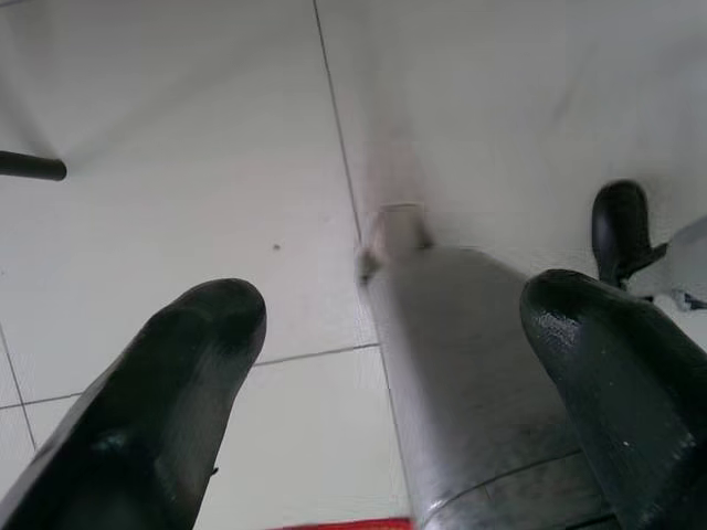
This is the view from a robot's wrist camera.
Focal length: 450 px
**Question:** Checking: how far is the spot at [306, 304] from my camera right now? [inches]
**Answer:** Its depth is about 25.3 inches.

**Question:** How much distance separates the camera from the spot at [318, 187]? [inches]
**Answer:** Approximately 24.5 inches.

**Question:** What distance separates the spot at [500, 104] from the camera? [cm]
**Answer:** Approximately 58.5 centimeters.

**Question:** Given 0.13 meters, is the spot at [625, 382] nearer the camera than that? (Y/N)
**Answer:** Y

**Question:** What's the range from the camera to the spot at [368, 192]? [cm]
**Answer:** I'd say 61.6 centimeters.

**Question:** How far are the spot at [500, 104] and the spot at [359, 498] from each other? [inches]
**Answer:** Around 23.4 inches.

